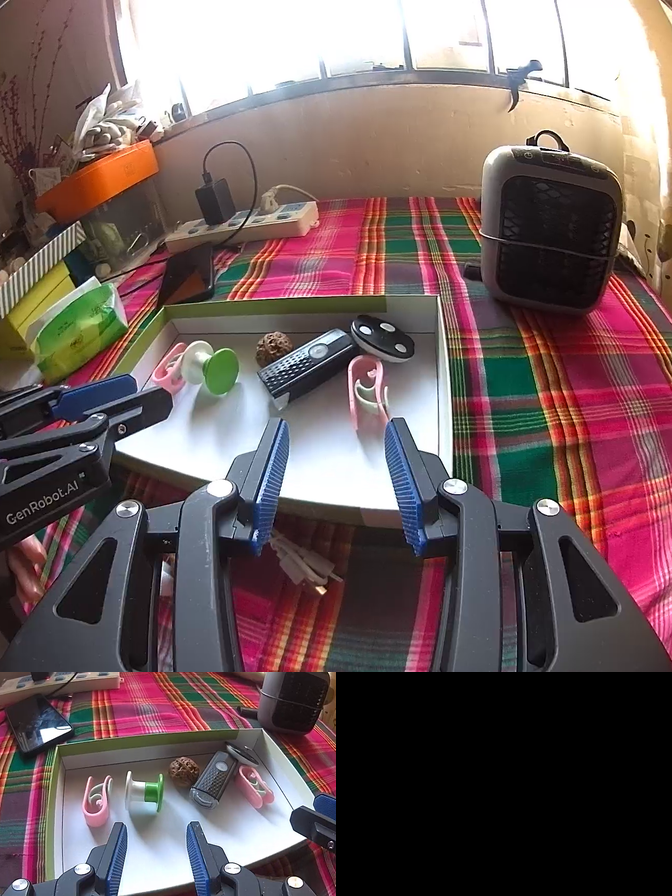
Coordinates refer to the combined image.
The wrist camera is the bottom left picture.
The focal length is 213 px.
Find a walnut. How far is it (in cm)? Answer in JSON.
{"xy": [184, 771], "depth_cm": 20.0}
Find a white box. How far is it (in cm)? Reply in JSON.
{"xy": [277, 749], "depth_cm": 22.0}
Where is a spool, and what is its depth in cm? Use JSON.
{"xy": [144, 795], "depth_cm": 17.8}
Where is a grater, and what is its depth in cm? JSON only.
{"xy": [213, 783], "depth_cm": 19.0}
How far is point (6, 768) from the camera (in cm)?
21.4
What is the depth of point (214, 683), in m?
0.421
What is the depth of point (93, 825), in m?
0.174
